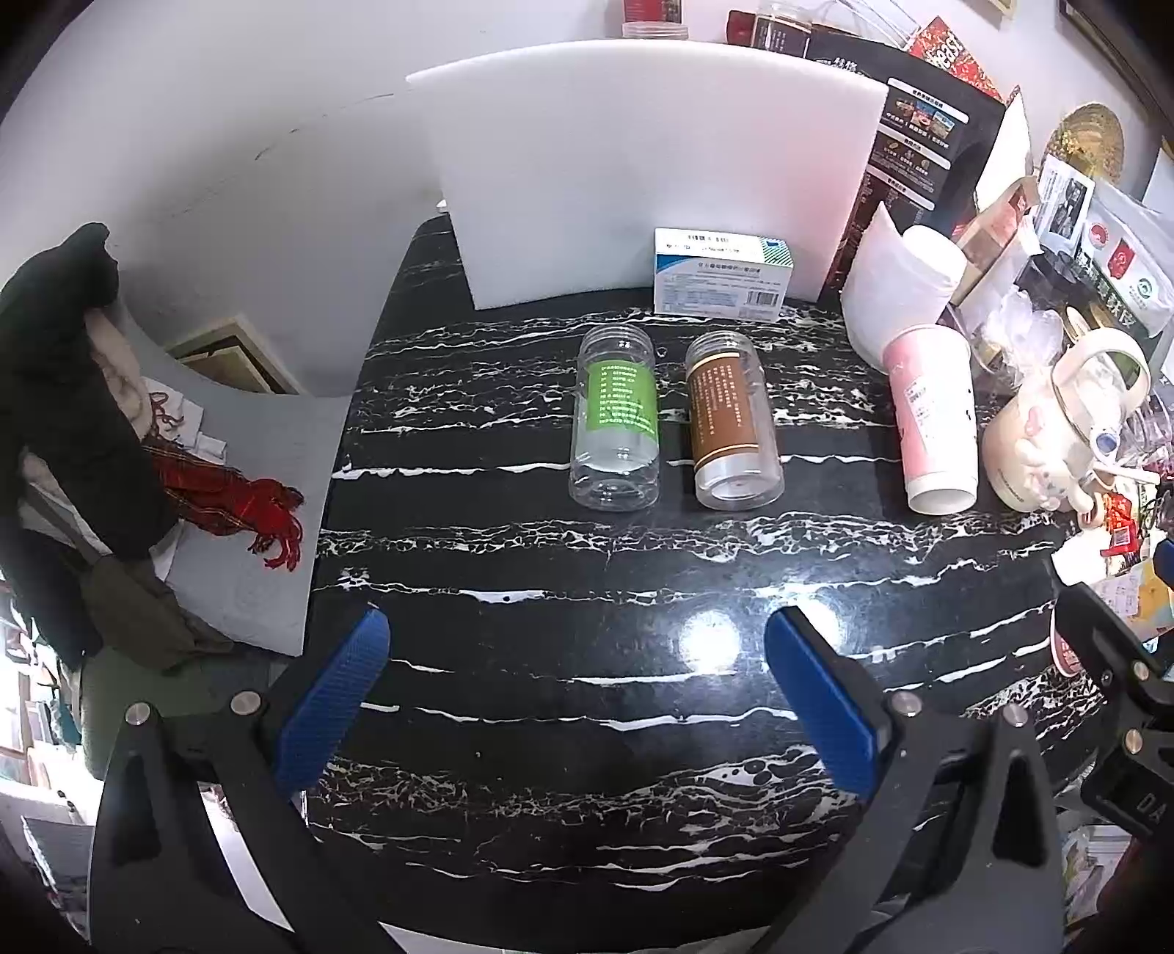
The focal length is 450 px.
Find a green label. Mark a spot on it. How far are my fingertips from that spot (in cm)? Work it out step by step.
Where the fingertips would meet: pixel (578, 588), depth ~ 13.1 cm
Green label: pixel (621, 389), depth ~ 29.8 cm
Ahead = object depth - fingertip depth = 29.8 - 13.1 = 16.7 cm
Right of the fingertips ~ 2.9 cm
Down from the fingertips ~ -8.9 cm
Total distance = sqrt(ahead**2 + right**2 + down**2) = sqrt(16.7**2 + 2.9**2 + (-8.9)**2) = 19.1 cm
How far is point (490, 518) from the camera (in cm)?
33.0
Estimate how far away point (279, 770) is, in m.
0.054
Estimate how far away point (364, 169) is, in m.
0.466
